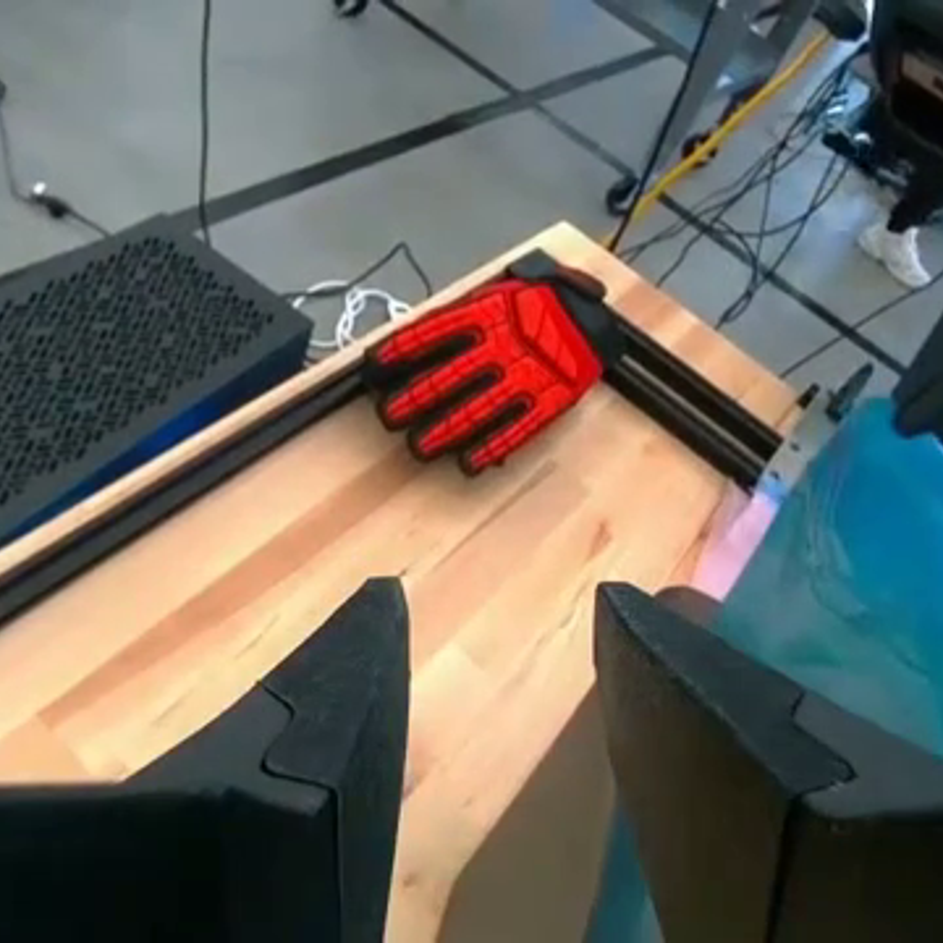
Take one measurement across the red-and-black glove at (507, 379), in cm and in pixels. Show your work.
Actual span: about 11.4 cm
Edge pixels: (459, 302), (538, 428)
Span in pixels = sqrt((538 - 459)^2 + (428 - 302)^2) = 149 px
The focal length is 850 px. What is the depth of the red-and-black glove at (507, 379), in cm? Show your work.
Distance = focal length * actual span / span in pixels = 850 * 11.4 / 149 = 65.0 cm
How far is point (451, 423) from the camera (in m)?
0.609
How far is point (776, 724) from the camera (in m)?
0.068
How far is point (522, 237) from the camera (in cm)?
242.5
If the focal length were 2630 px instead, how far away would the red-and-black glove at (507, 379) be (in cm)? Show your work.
Distance = focal length * actual span / span in pixels = 2630 * 11.4 / 149 = 201.2 cm
